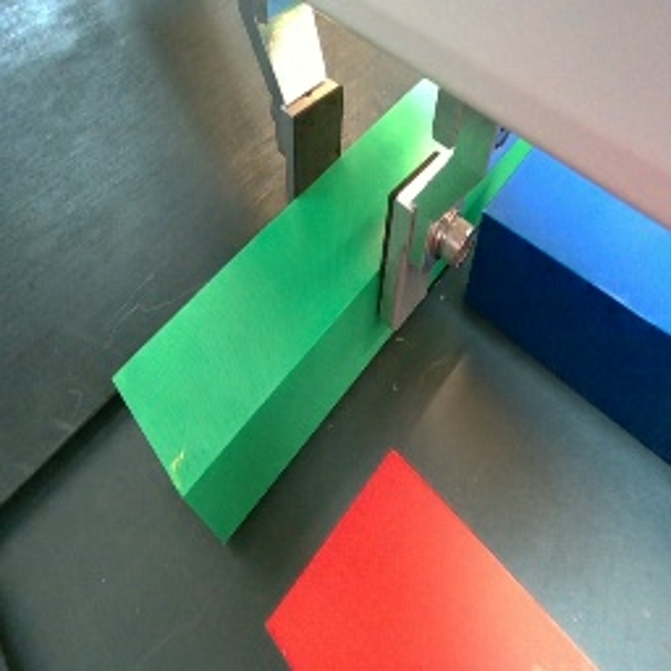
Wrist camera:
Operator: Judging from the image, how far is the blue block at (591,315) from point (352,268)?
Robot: 3.0 inches
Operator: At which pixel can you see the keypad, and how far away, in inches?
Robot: Not in the image
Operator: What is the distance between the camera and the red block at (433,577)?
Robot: 2.5 inches
